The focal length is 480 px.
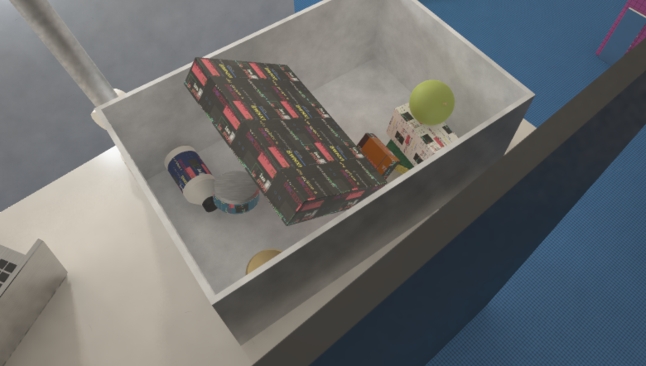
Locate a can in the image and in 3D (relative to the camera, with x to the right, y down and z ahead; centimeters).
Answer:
(235,192), at (-15.6, 1.7, 86.1)

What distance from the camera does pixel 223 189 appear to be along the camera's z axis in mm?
864

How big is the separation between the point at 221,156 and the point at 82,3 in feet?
1.687

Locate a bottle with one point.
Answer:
(191,176)

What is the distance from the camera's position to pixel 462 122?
97.4 centimetres

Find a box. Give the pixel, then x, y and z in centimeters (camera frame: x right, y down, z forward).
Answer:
(282, 137), at (-6.0, -6.7, 71.4)

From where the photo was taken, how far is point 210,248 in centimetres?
88.7

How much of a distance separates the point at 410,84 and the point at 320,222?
386 millimetres

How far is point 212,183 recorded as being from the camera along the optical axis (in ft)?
2.962

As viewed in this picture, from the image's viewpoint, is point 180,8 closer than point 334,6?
No

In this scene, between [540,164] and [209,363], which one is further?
[209,363]

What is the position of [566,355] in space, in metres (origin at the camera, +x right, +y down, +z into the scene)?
(0.835, 0.591, 1.625)

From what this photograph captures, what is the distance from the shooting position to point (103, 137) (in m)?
1.422

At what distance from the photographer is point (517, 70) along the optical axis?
232.5 cm

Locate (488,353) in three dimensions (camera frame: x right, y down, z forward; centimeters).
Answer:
(56.7, 58.7, 163.4)

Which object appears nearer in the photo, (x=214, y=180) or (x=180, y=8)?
(x=214, y=180)

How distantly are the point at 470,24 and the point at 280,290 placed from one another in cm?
220.6

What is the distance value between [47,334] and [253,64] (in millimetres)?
574

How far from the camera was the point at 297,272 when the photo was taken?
71.1 cm

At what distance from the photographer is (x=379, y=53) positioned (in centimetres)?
110.4
